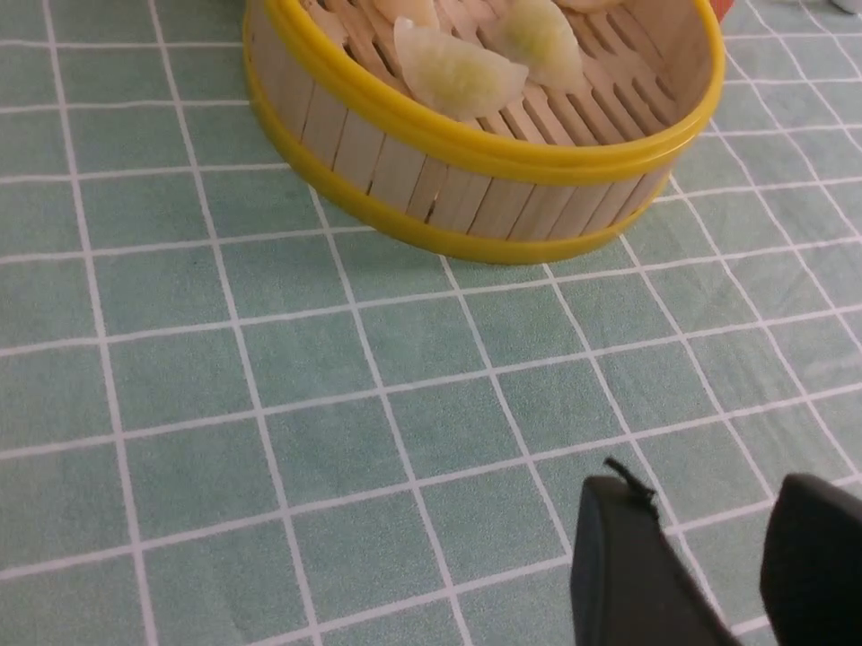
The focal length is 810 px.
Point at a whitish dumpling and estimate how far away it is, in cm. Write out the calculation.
Location: (463, 79)
Edge pixels: (398, 56), (512, 100)
Size in the image = √((512 - 398)² + (100 - 56)²) = 122 px
True size ≈ 5.6 cm
Distance = focal length · true size / size in the image = 810 · 5.6 / 122 = 37.2 cm
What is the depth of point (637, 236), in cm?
39.4
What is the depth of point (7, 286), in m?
0.290
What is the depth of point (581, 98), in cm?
39.0
